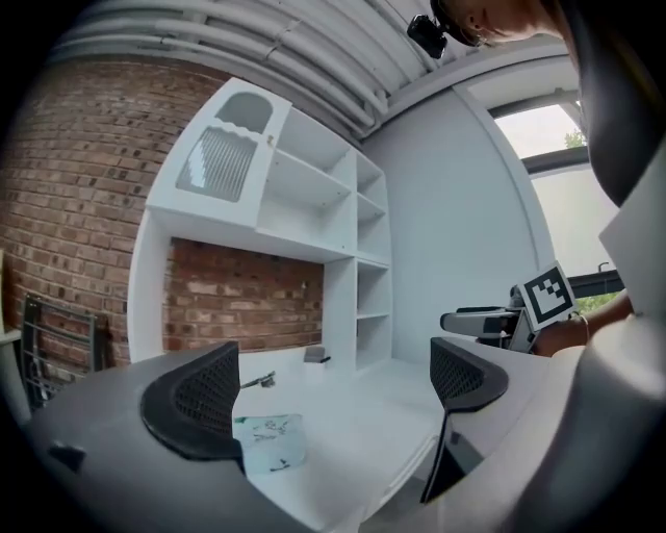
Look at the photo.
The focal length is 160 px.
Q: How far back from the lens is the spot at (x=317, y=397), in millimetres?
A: 426 mm.
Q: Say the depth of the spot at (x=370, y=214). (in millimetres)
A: 925 mm.
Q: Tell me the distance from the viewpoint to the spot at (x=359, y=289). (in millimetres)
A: 964 mm.
